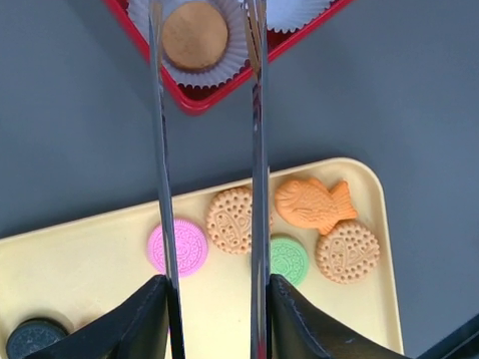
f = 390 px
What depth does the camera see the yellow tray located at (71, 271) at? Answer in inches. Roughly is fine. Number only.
12

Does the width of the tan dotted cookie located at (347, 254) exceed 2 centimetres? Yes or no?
Yes.

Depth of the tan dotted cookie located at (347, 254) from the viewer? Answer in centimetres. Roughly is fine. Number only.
30

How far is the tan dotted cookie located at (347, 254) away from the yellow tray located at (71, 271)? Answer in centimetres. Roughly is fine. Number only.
21

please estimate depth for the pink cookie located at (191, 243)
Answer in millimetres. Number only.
292

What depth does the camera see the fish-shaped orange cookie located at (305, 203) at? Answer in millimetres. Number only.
279

